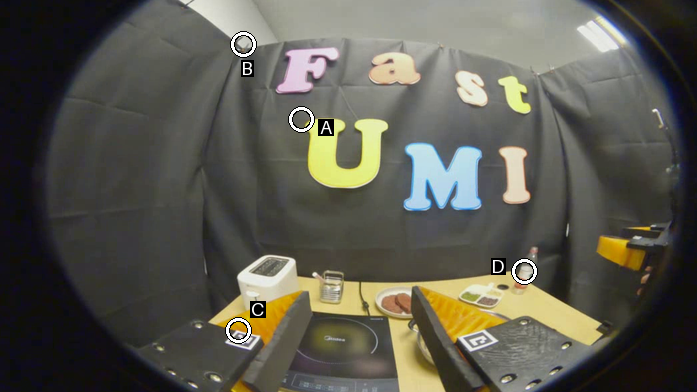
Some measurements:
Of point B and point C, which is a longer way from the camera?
point B
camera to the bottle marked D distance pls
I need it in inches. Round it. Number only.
24
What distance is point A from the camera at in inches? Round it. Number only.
35
